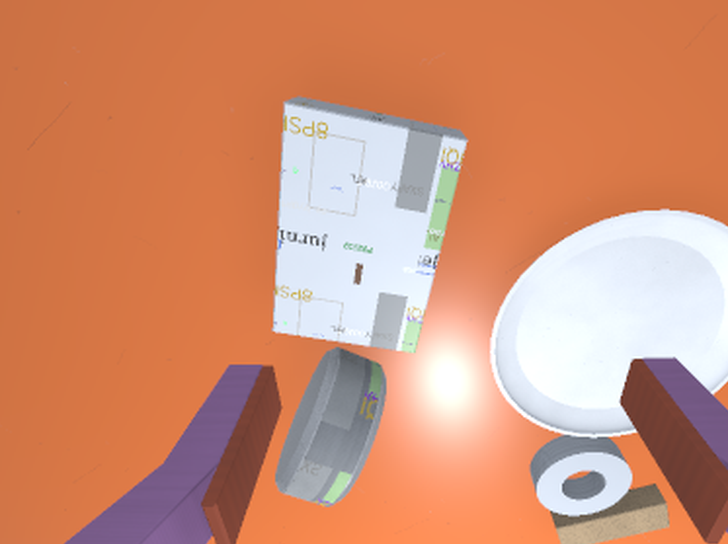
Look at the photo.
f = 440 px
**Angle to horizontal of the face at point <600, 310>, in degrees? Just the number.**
0

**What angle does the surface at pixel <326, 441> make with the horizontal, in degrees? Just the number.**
32

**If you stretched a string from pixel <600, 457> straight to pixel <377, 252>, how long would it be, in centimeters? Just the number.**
21.8

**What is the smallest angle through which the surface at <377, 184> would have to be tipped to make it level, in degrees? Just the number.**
0

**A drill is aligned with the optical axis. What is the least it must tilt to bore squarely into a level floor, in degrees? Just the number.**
26

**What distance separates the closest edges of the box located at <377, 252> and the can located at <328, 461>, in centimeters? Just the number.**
0.6

